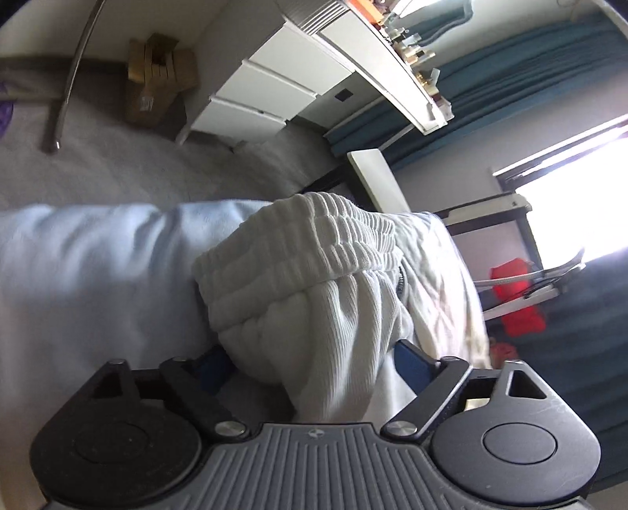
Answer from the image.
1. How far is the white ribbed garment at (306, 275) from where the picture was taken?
11.4 centimetres.
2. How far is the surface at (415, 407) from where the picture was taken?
7.0 centimetres.
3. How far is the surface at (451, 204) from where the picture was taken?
178.9 centimetres.
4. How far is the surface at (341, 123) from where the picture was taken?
187.5 centimetres.
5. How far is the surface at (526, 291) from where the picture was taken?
108.8 centimetres.
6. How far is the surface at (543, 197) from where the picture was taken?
148.3 centimetres.
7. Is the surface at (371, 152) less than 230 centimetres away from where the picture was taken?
Yes.
